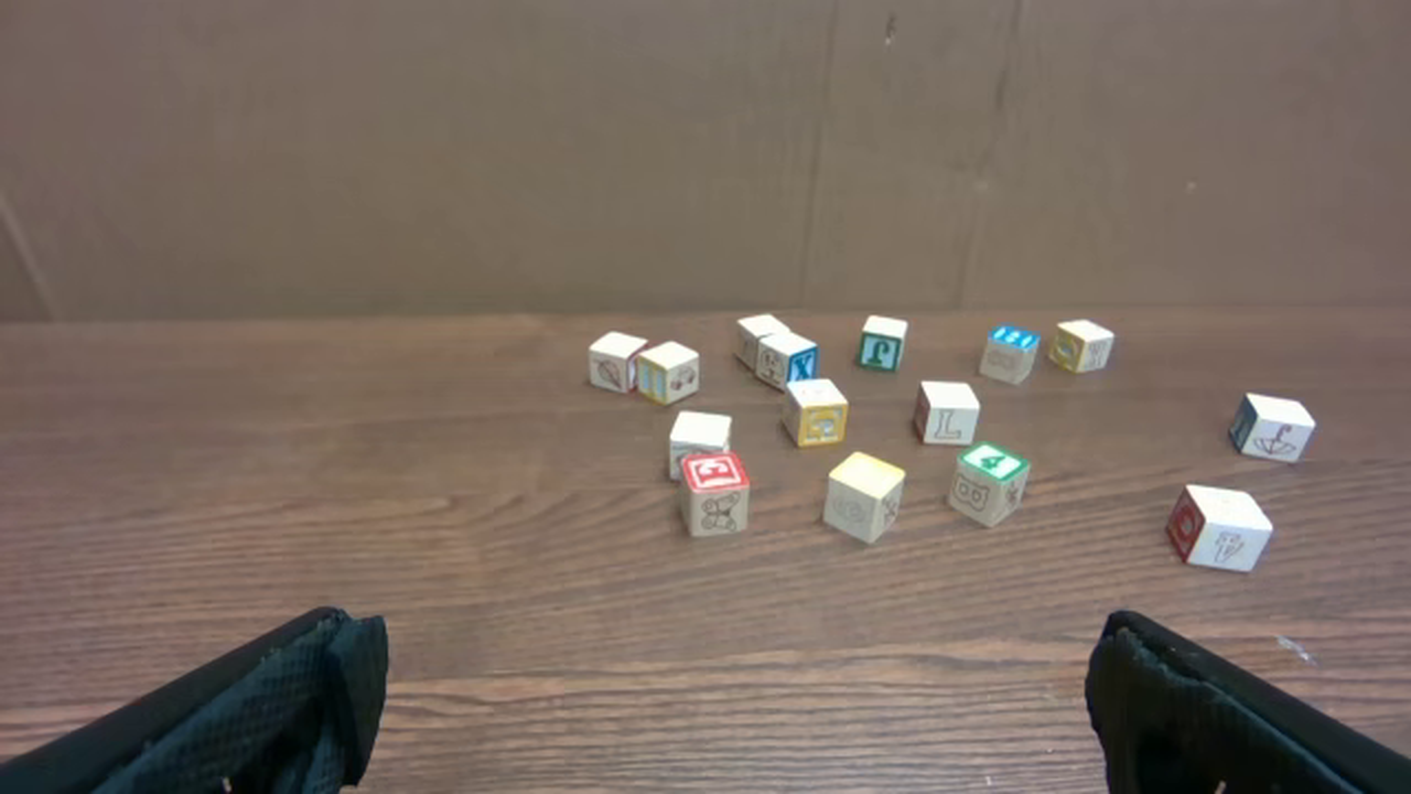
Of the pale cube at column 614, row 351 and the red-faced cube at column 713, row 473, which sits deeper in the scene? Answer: The pale cube is further away.
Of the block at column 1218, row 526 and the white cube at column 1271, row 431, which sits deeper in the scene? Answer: The white cube is further away.
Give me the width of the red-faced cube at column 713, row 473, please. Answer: It's about 3.3 cm across.
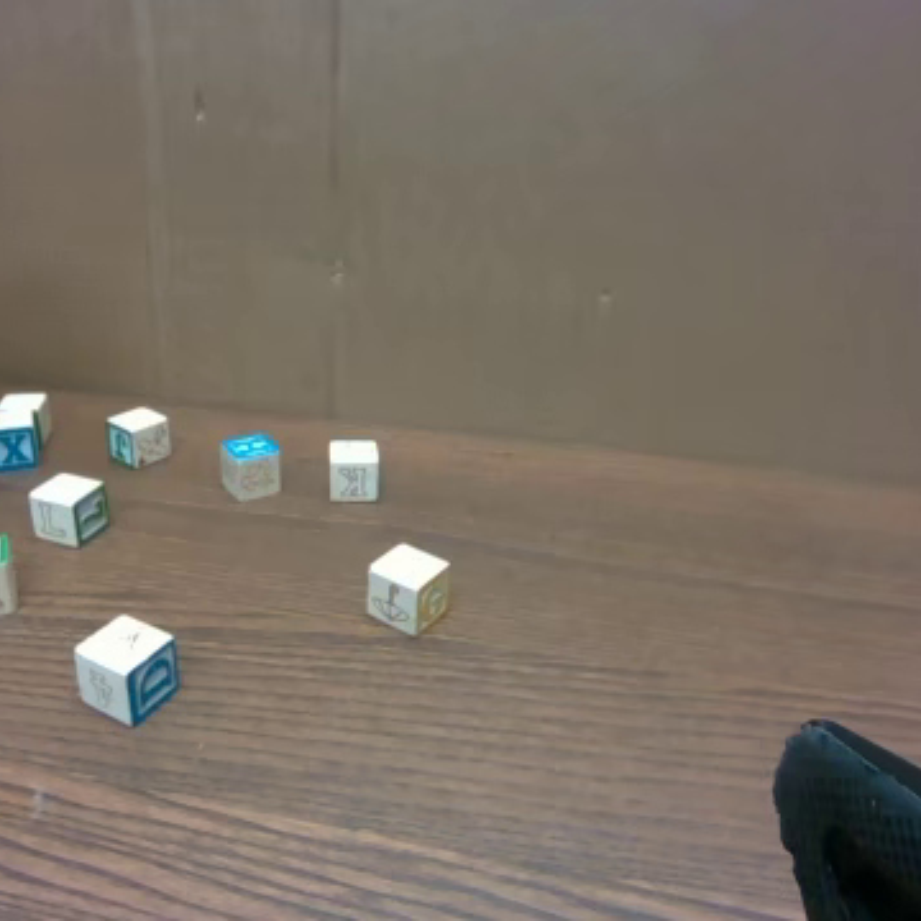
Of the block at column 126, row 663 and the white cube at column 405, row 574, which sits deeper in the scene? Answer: The white cube is further away.
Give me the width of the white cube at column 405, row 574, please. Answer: It's about 3.9 cm across.
